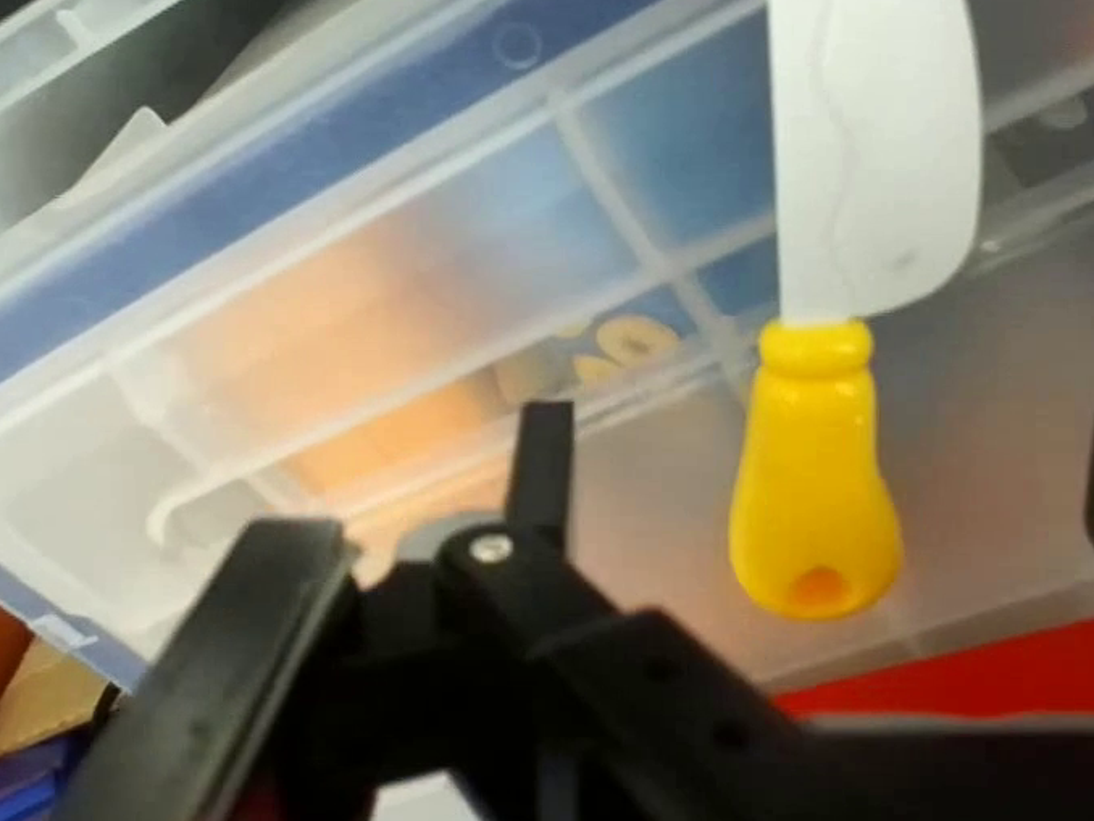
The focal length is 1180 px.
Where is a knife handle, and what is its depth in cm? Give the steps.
Location: (810, 512)
Opposite edges: (807, 328), (819, 618)
Size in the image = √((819 - 807)² + (618 - 328)²) = 290 px
True size ≈ 4.2 cm
Distance = focal length × true size / size in the image = 1180 × 4.2 / 290 = 17.1 cm
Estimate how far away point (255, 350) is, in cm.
18.3
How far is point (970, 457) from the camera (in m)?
0.20
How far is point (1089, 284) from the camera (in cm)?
17.5
